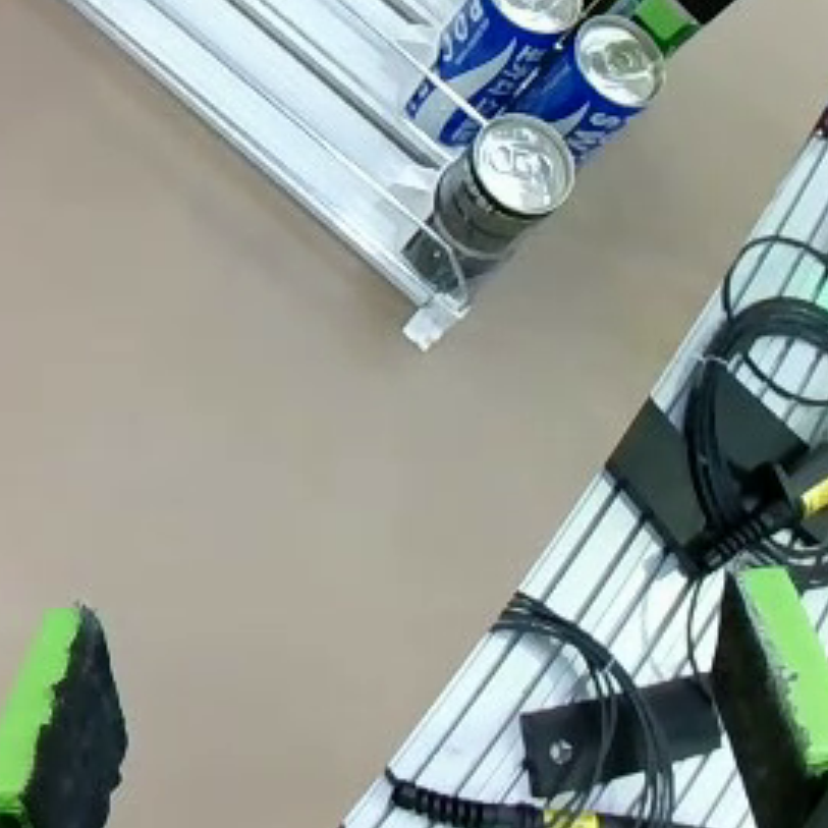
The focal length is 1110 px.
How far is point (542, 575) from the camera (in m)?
0.744
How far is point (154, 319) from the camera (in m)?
0.573
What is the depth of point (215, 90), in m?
0.617
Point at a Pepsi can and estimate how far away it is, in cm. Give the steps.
Position in the image: (523, 4)
Endpoints: (454, 17), (532, 76)
Apparent size = √((532 - 454)² + (76 - 17)²) = 98 px
Physical size ≈ 5.0 cm
Distance from the camera = focal length × physical size / apparent size = 1110 × 5.0 / 98 = 56.6 cm
